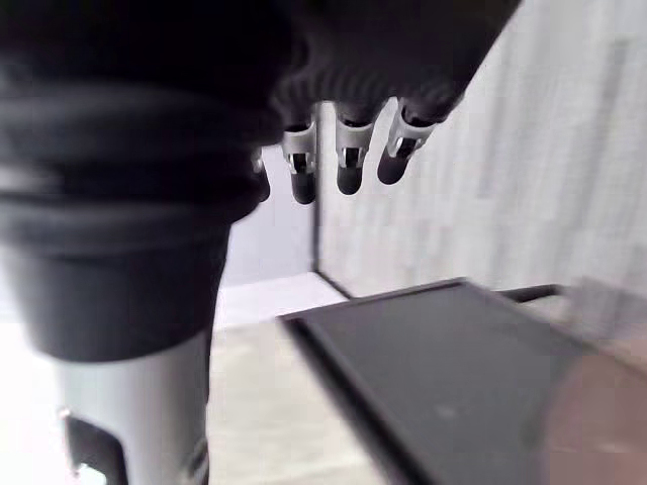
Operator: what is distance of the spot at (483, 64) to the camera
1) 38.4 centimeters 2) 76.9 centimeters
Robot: 2)
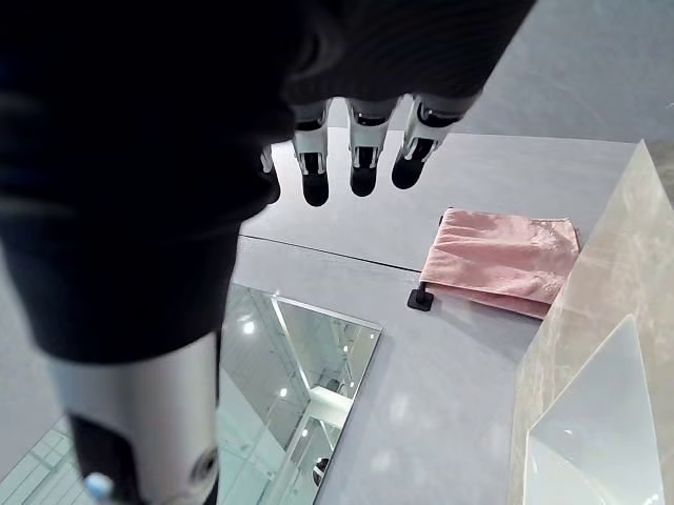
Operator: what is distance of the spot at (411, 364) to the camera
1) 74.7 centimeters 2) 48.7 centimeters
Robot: 1)
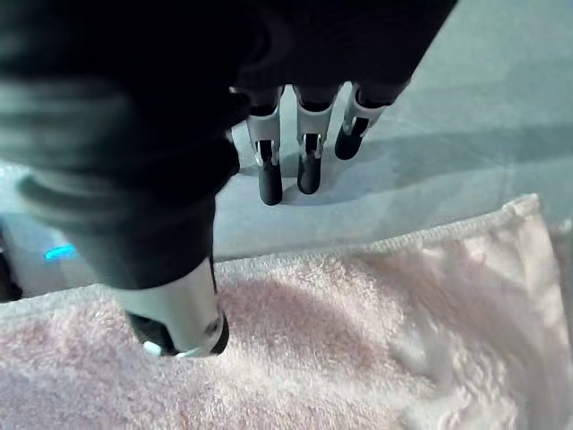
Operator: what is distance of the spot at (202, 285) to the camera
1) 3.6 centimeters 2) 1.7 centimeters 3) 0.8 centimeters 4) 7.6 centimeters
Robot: 4)
